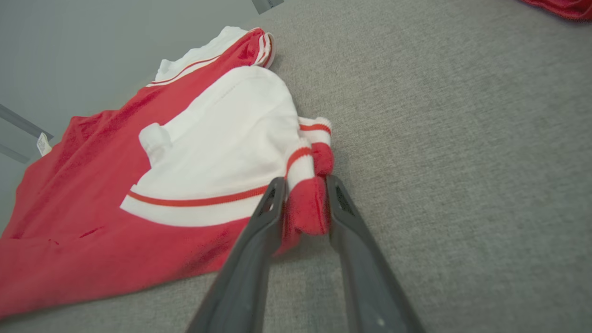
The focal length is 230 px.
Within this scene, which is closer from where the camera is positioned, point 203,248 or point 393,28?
point 203,248

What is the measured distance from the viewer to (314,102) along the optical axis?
6.37 inches

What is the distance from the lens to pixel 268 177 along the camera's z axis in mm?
120

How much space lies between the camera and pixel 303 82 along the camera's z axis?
17.8 centimetres

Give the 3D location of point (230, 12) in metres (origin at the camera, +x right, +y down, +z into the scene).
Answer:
(-0.173, -0.409, 0.603)

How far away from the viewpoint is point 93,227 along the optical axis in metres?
0.167

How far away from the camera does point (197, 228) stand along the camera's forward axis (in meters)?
0.128

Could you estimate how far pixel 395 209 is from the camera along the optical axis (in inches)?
4.25

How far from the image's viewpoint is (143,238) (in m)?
0.137

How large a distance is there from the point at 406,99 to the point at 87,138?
0.325 m

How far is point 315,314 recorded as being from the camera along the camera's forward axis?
10.1 centimetres

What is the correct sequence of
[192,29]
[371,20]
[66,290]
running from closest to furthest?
[66,290], [371,20], [192,29]

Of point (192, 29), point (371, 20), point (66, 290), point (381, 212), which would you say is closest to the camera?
point (381, 212)

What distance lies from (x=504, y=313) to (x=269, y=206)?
3.57 inches

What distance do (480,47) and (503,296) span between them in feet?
0.435

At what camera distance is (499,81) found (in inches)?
4.60

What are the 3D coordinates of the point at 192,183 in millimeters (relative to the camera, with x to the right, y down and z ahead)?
(-62, 10, 139)

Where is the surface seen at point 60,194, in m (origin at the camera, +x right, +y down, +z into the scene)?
(-0.227, 0.027, 0.215)

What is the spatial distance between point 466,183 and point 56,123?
124.3 cm

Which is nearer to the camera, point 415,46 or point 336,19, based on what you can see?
point 415,46

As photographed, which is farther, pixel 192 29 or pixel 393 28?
pixel 192 29

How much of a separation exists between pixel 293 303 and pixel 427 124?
0.112 m

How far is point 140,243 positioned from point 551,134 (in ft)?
0.710
